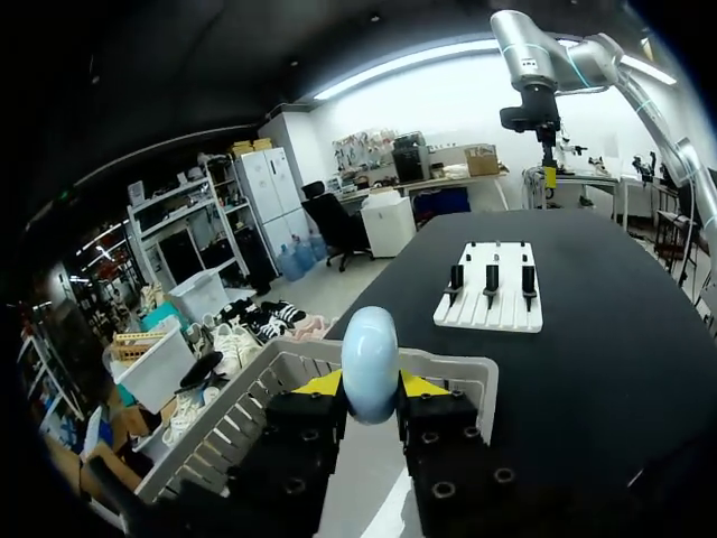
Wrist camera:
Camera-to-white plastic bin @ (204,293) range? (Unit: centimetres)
103.4 cm
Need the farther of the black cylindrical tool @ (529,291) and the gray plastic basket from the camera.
the black cylindrical tool
